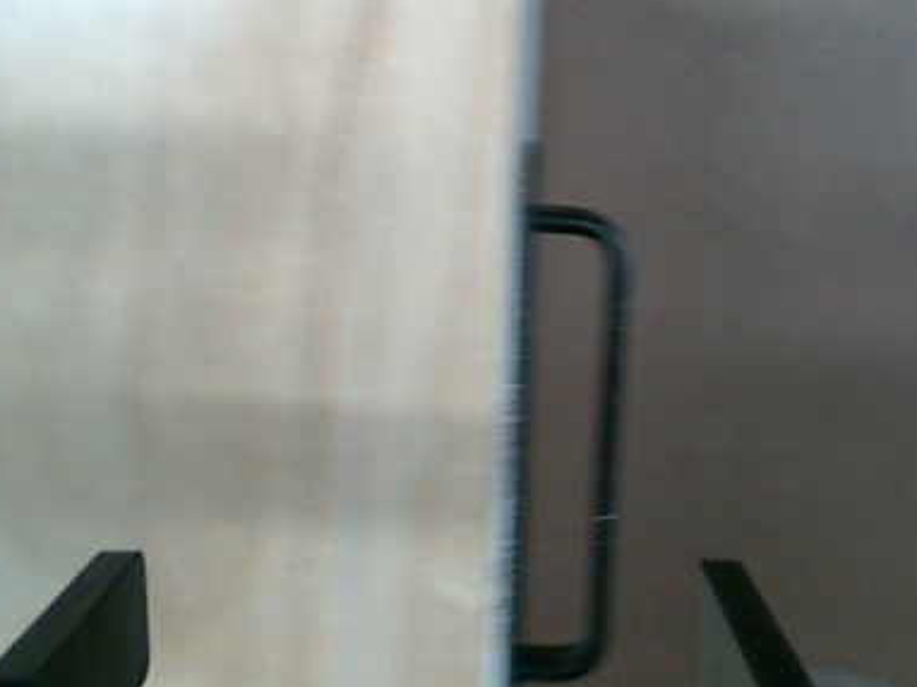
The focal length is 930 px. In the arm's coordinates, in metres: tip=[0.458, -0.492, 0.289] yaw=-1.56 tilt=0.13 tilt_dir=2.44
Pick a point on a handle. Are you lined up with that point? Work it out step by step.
Handle: at (577, 664)
Going straight down, the gripper lands at: (470, 430)
Offset right in the picture ≈ 0.030 m
Offset up in the picture ≈ -0.116 m
Picture right, in the arm's axes = (cos(yaw), sin(yaw)) = (cos(-1.56), sin(-1.56)) = (0.011, -1.000)
Picture up, in the arm's axes = (-sin(yaw), cos(yaw)) = (1.000, 0.011)
Move = offset right × picture right + offset up × picture up = 0.030 × (0.011, -1.000) + (-0.116) × (1.000, 0.011) = (-0.116, -0.031) m
New position = tip + move = (0.458, -0.492) + (-0.116, -0.031) = (0.342, -0.523) m
Length of the move = √((-0.116)² + (-0.031)²) = 0.120 m
Lined up (within 0.02 m)? 0.120 ≥ 0.02, so no
